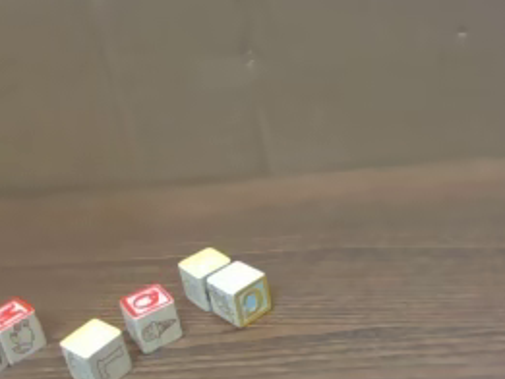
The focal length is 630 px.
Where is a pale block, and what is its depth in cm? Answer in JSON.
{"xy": [93, 347], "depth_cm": 38.9}
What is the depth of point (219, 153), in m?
0.652
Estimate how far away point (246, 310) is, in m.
0.422
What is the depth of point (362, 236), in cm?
49.7
